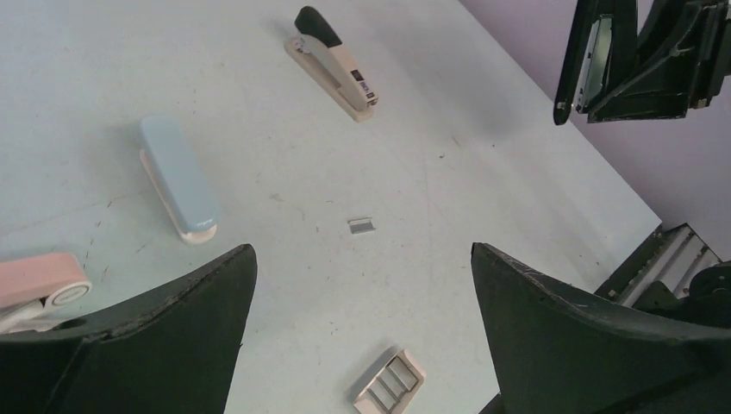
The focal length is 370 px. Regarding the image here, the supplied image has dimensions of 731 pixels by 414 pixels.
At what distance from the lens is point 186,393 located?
0.09 m

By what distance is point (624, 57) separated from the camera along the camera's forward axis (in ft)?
1.16

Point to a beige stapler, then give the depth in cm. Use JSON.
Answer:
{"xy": [334, 65], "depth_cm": 45.1}

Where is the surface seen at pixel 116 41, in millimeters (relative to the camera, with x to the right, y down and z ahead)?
(-267, -178, 391)

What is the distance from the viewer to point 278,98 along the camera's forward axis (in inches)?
17.27

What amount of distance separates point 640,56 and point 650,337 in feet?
1.35

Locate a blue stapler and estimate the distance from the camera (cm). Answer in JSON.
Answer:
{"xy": [178, 188], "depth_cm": 28.7}

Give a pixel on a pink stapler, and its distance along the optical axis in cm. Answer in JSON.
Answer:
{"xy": [34, 280], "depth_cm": 22.3}

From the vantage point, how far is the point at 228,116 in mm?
397

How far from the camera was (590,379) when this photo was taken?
0.234 feet

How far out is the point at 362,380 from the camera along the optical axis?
12.06 inches

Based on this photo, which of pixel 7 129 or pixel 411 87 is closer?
pixel 7 129

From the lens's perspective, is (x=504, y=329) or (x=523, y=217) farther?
(x=523, y=217)

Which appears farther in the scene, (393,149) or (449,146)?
(449,146)

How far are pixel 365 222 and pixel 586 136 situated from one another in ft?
1.89

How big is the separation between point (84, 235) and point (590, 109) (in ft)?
1.57

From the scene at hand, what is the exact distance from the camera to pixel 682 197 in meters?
0.65

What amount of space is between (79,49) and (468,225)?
456mm

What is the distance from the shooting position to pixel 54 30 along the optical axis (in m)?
0.37

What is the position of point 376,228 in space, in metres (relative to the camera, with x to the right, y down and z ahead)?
(0.009, 0.021, 0.394)
